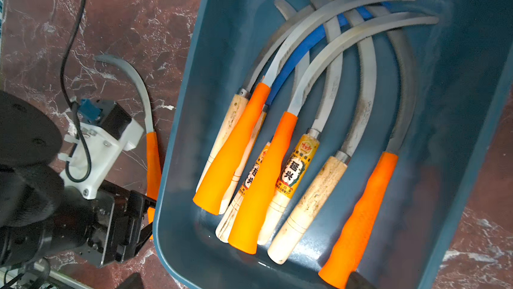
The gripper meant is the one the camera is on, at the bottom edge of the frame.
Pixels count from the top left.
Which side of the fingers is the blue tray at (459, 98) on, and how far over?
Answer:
Roughly 18cm to the right for the blue tray at (459, 98).
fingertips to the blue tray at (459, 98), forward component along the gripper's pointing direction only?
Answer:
I'd say 11cm.
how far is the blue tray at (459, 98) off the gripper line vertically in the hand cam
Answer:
6cm up.
